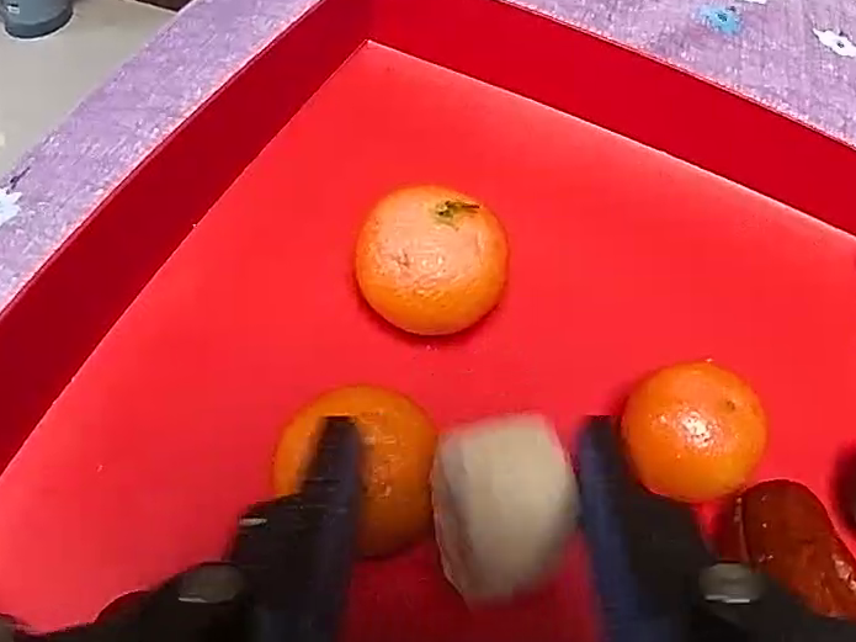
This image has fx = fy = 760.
**Question:** After spinning the image half a turn, is the red tray at 92,452 on the right-hand side?
**Answer:** Yes.

**Question:** Would the small beige chunk at 504,486 need a longer hook than the orange at 428,247 to pull it in to the camera?
**Answer:** No.

**Question:** If both were the same real size, which would look bigger in the photo: the orange at 428,247 or the small beige chunk at 504,486?
**Answer:** The small beige chunk.

